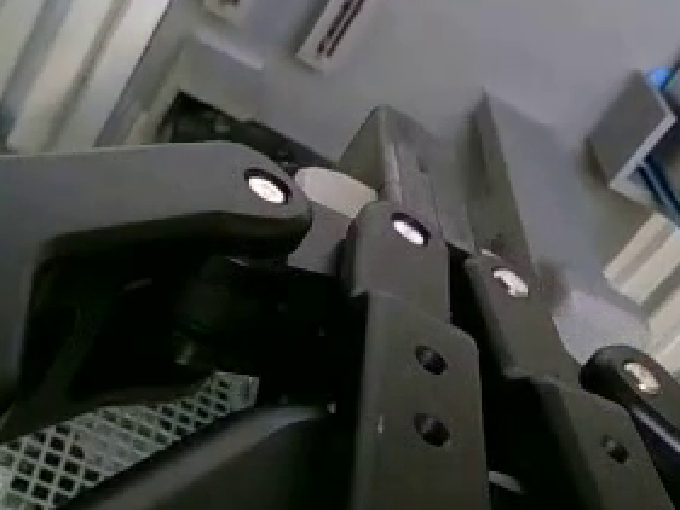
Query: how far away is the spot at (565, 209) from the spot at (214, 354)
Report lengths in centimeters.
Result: 21.6 cm
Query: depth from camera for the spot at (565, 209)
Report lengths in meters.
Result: 0.304 m
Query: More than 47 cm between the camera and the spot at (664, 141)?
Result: No
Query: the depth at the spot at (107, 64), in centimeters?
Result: 35.4 cm
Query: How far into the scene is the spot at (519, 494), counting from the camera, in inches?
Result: 3.7 in
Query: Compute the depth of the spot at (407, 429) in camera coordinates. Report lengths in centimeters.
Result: 8.1 cm
